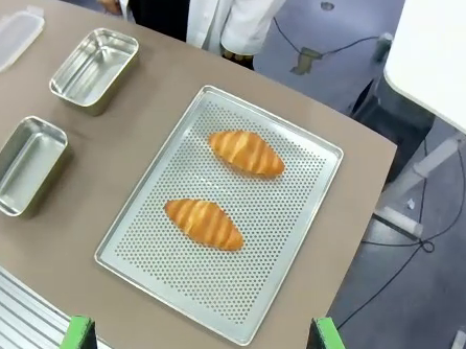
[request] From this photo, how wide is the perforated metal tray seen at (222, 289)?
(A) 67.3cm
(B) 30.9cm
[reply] (B) 30.9cm
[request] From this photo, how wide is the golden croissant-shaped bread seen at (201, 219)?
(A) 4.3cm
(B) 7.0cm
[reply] (B) 7.0cm
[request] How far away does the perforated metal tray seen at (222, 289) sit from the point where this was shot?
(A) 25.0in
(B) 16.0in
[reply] (A) 25.0in
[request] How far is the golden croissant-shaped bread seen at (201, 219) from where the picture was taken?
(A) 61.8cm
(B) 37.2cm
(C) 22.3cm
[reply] (A) 61.8cm
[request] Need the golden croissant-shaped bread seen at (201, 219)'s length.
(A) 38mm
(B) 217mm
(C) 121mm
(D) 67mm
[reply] (C) 121mm
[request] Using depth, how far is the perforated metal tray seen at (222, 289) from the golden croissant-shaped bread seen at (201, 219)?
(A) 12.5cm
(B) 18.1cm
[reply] (A) 12.5cm
